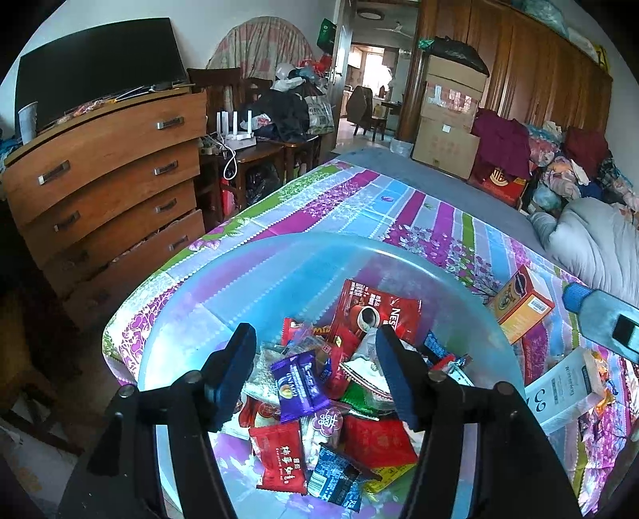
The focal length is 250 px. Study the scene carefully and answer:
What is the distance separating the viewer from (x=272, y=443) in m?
0.177

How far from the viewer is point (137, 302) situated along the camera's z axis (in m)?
0.310

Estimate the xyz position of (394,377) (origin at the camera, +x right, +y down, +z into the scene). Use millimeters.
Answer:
(30, 44, 86)

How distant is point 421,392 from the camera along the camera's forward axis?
0.069m

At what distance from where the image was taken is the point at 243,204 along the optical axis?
130.6cm

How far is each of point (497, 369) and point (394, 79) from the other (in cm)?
454.1

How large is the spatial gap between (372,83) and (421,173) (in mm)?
3741

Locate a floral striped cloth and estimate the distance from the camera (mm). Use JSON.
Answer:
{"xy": [360, 208], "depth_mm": 632}

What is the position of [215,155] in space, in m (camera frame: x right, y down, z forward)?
(-0.516, -0.548, 1.062)

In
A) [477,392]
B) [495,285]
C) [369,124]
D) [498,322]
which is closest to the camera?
[477,392]

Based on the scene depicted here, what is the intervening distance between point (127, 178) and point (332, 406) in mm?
892

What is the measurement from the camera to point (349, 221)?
573 mm

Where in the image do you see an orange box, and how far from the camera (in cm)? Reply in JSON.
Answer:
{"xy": [523, 308], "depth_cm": 29.6}

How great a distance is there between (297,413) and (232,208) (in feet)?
4.599

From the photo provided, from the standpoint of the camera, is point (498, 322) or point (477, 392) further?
point (498, 322)

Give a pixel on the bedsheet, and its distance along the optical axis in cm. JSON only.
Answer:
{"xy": [399, 208], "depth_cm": 67.8}

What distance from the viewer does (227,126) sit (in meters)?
1.173

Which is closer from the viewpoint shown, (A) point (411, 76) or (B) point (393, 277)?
(B) point (393, 277)

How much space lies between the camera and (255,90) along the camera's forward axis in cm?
143.1

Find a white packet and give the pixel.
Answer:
(563, 389)

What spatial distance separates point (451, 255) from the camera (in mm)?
546
